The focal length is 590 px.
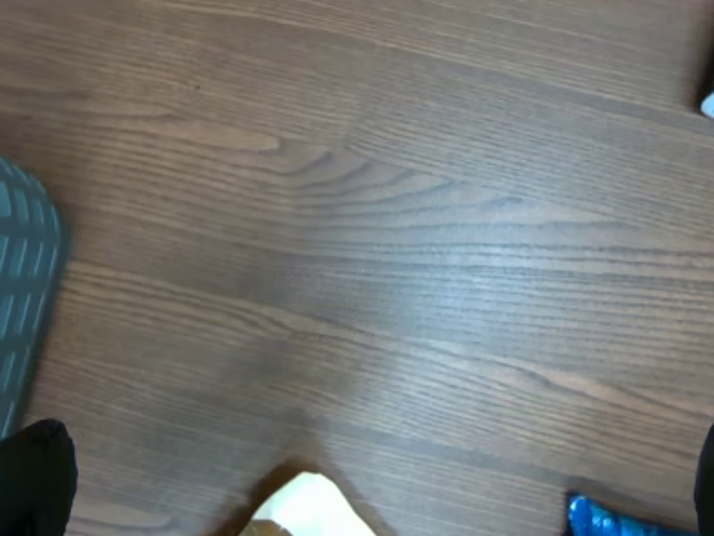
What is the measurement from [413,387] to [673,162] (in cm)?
26.5

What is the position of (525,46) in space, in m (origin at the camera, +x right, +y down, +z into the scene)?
(0.131, -0.172, 0.446)

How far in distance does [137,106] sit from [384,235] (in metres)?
0.208

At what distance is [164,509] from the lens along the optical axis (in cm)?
43.2

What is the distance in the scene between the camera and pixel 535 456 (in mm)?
435

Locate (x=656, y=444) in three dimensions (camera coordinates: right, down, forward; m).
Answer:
(0.225, 0.132, 0.437)

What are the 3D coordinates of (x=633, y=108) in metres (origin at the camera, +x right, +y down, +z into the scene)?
(0.215, -0.124, 0.446)

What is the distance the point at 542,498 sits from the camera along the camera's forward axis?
434 millimetres

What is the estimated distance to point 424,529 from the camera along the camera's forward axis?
43.3 centimetres

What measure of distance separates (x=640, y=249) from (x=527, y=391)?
0.454ft

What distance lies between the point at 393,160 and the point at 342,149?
0.039 metres

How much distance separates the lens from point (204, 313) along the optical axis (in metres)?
0.437

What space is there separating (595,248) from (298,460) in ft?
0.889

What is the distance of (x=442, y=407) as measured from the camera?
1.430 feet

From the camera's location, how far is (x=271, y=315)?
1.434 feet

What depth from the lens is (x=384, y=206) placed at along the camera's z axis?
44.1 cm

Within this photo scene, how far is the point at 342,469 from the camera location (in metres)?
0.434

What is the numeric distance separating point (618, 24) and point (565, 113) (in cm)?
8.5
